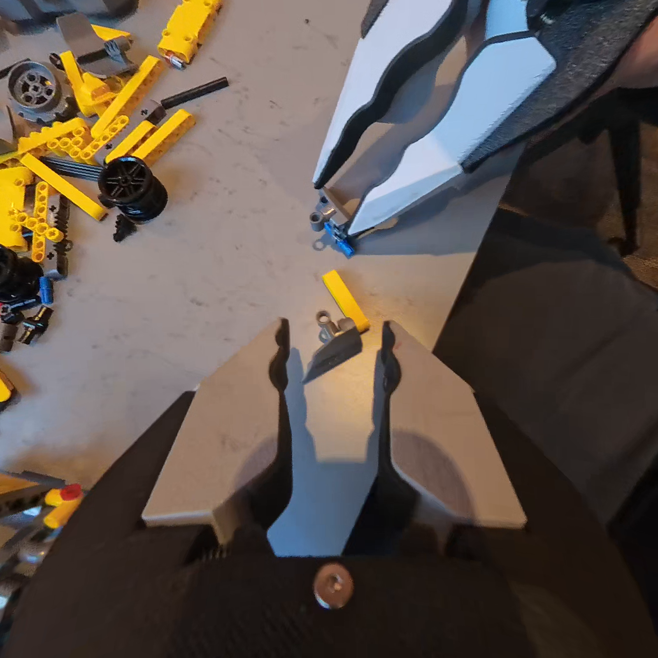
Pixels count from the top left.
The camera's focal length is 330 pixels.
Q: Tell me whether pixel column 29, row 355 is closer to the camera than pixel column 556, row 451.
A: Yes.
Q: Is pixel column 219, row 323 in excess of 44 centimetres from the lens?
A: No.
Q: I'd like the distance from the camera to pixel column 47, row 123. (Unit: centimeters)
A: Approximately 23.9 centimetres.
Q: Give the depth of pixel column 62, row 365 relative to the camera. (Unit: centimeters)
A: Roughly 19.5 centimetres.
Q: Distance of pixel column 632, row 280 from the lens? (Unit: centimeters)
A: Roughly 27.6 centimetres from the viewpoint.
